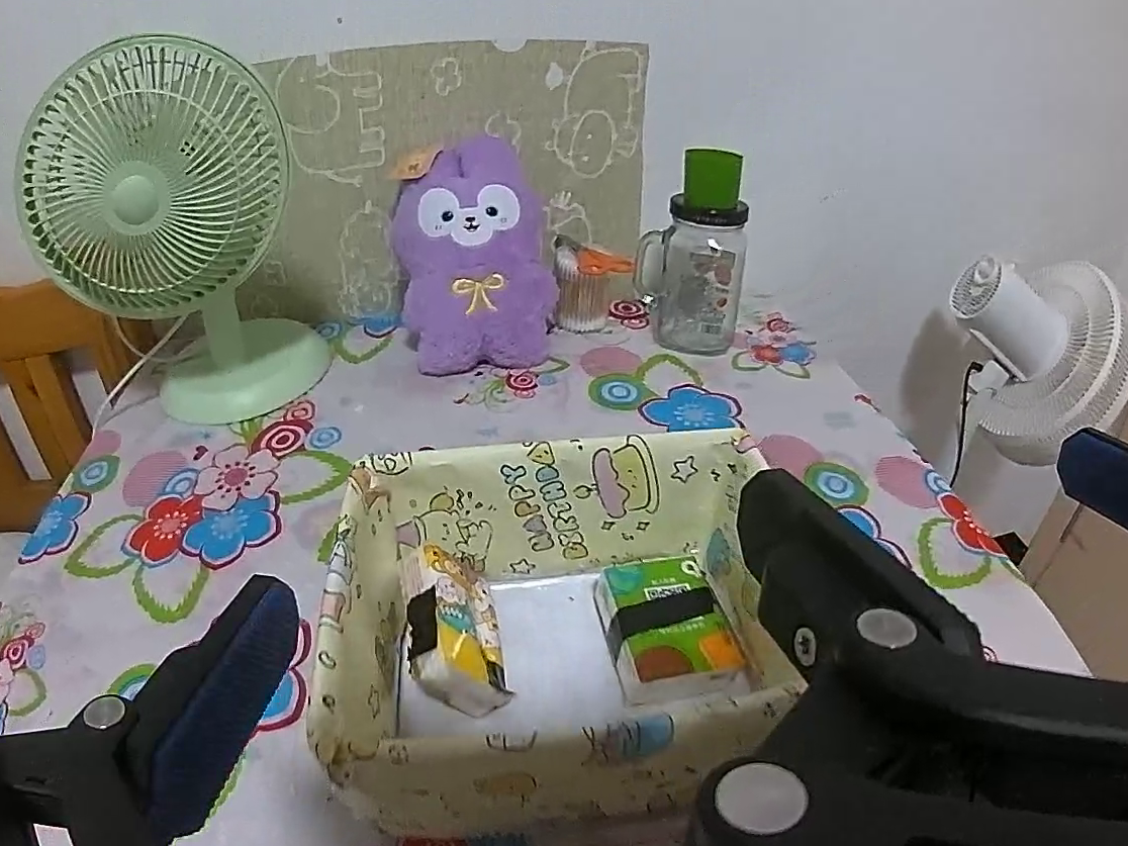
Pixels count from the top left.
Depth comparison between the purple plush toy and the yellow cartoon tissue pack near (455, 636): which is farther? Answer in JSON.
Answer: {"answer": "purple plush toy"}
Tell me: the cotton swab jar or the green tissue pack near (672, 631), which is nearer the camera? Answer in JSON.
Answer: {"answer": "green tissue pack"}
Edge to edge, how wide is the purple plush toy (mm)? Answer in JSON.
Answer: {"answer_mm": 129}
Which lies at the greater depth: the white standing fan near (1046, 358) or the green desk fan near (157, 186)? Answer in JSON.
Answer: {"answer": "white standing fan"}
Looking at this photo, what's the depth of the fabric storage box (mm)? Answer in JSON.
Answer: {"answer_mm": 166}
